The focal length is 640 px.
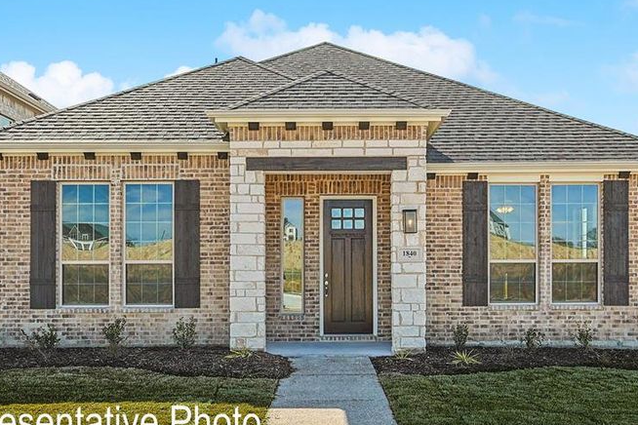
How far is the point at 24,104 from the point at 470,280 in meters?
16.2

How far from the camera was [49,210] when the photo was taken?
33.9 feet

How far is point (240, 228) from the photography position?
31.0 feet

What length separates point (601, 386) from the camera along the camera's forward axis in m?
7.76

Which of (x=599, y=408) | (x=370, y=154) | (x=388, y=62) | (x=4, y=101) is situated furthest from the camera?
(x=4, y=101)

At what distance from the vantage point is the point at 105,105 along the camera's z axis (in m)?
11.5

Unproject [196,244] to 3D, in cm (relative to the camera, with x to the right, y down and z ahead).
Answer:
(-194, 50, 1028)

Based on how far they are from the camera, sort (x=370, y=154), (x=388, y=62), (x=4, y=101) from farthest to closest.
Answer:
(x=4, y=101), (x=388, y=62), (x=370, y=154)

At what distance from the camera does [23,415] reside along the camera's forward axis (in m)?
6.51

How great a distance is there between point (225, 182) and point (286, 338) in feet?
9.09

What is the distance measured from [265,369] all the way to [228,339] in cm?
192

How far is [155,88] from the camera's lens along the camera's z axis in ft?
39.8

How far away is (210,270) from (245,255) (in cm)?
114

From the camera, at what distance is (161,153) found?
1028 cm

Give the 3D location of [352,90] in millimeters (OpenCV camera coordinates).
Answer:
(509, -1847, 9676)

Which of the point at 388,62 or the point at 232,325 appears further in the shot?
the point at 388,62

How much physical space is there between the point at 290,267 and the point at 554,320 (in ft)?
14.4

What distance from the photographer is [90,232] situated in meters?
10.4

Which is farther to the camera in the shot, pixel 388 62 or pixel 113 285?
pixel 388 62

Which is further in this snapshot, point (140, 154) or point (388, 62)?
point (388, 62)

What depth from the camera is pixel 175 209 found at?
10.3 m

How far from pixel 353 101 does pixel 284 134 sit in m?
1.12

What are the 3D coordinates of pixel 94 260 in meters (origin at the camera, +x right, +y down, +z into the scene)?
(-3.59, 0.77, 10.41)
